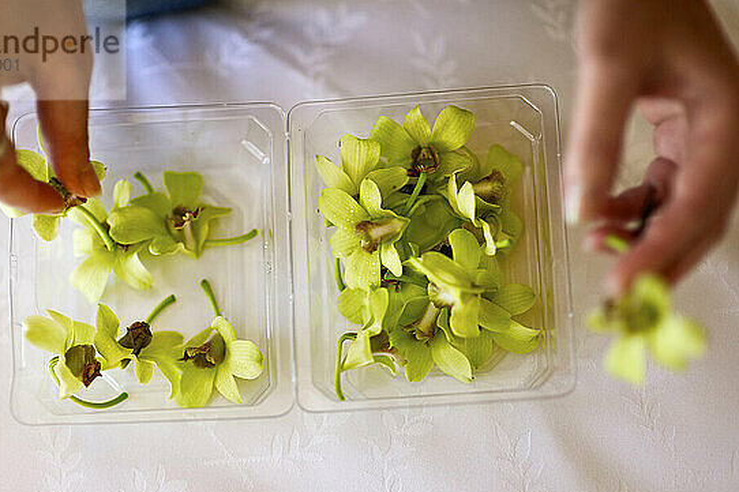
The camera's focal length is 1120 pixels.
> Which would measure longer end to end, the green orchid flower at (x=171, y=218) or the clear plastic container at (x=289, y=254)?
the clear plastic container
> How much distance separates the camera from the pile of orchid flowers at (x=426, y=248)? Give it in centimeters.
~47.7 cm
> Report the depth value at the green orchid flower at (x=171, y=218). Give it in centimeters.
~50.3 cm
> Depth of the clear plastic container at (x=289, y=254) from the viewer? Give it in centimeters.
~50.1 cm
